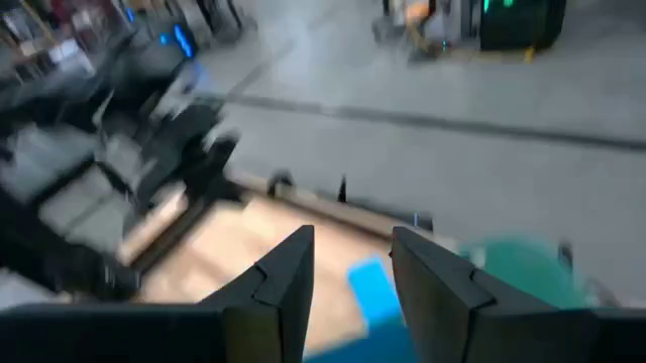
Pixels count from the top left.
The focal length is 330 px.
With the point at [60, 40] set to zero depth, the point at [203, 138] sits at -468 cm.
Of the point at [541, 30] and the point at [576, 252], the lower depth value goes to the point at [576, 252].
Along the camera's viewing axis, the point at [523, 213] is 153 cm out.
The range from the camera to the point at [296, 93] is 310 cm.
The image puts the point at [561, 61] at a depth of 228 cm.
